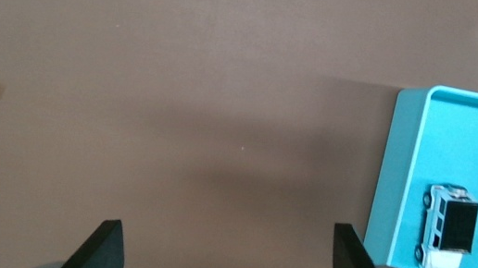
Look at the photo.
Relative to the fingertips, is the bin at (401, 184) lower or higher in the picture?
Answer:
higher
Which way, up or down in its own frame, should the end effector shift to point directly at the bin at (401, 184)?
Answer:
down
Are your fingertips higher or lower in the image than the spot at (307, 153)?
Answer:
lower
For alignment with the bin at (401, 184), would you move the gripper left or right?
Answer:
right
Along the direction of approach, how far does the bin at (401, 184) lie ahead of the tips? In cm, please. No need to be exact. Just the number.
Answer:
25
